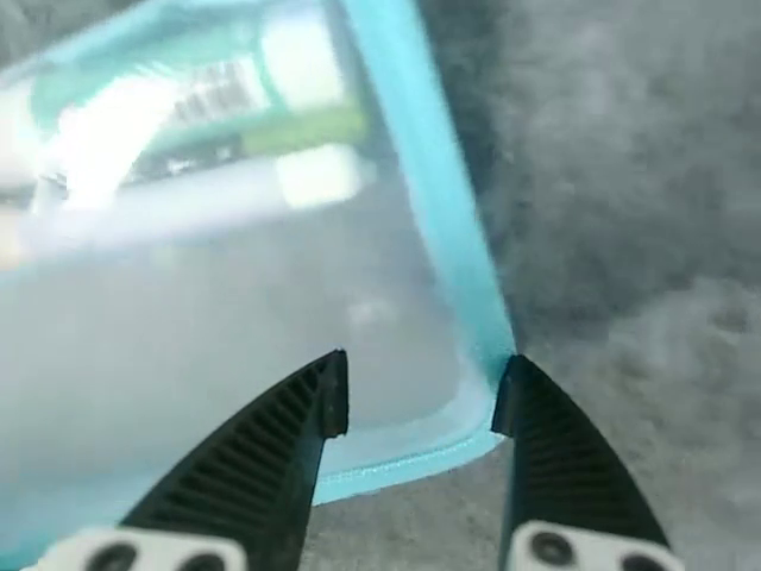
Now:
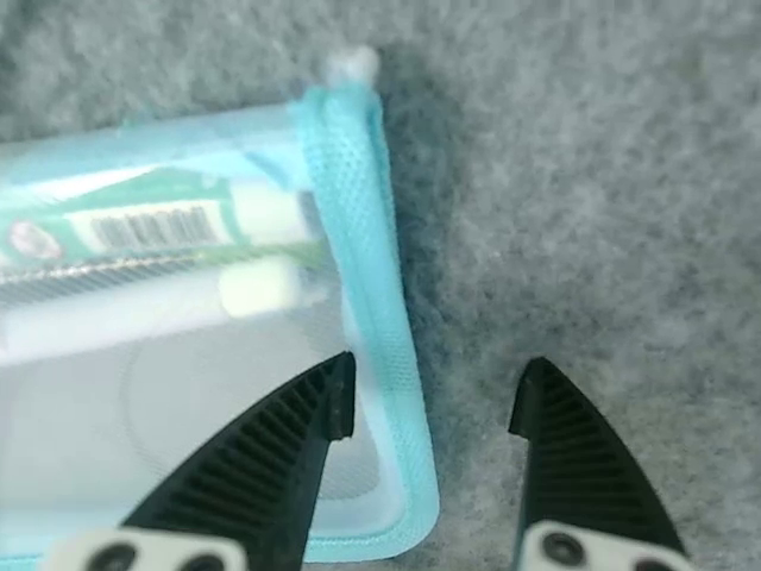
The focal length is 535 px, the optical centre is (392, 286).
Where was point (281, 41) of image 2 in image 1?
out of view
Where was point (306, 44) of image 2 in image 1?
out of view
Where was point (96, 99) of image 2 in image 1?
out of view
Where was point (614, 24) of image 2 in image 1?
out of view
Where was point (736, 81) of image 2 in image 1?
out of view
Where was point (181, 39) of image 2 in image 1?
out of view
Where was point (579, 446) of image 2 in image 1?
on the gripper
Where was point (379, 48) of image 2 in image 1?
out of view
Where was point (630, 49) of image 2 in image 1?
out of view
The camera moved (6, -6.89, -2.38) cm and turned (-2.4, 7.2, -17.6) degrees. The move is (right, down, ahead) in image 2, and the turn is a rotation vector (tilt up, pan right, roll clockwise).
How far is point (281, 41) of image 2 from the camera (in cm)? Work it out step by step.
Same point in image 1: out of view, so can't triangulate
Estimated depth ≈ 9.1 cm
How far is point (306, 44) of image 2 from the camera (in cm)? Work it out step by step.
Same point in image 1: out of view, so can't triangulate
Estimated depth ≈ 9.0 cm
